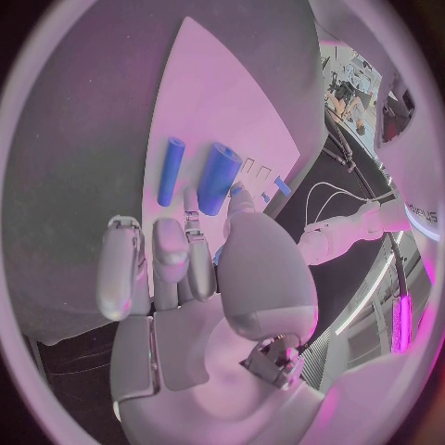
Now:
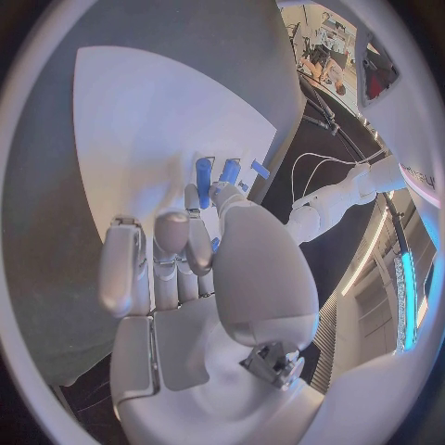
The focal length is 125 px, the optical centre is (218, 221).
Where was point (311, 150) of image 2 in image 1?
[327, 181]
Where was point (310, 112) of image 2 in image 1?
[329, 146]
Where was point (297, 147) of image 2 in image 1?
[313, 177]
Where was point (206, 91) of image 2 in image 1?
[259, 103]
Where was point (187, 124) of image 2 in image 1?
[242, 124]
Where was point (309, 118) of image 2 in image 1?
[328, 151]
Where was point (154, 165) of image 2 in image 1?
[211, 147]
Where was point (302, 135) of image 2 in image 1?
[320, 166]
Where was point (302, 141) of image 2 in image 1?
[319, 172]
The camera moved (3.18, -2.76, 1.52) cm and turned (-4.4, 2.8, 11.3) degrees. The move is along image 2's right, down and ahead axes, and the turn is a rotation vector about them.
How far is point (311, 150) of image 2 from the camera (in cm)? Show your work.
Match in image 1: (327, 181)
Lens distortion: too large to triangulate
Depth by eye ≈ 54.1 cm
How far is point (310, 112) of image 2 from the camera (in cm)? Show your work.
Match in image 1: (329, 146)
Lens distortion: too large to triangulate
Depth by eye ≈ 49.1 cm
